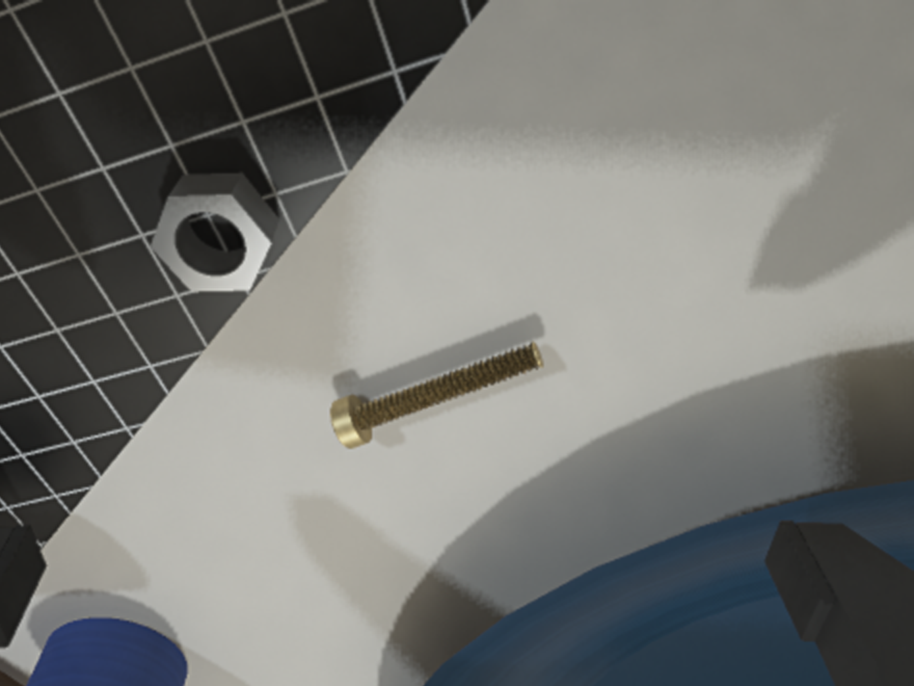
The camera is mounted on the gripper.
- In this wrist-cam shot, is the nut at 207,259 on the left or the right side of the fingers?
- left
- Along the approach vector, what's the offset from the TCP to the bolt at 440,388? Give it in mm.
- 33 mm
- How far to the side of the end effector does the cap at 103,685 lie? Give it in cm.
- left: 6.8 cm
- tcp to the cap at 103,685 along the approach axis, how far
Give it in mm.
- 25 mm
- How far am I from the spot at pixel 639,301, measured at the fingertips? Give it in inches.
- 2.3 in
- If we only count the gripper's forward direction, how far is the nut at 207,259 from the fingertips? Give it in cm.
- 3.7 cm
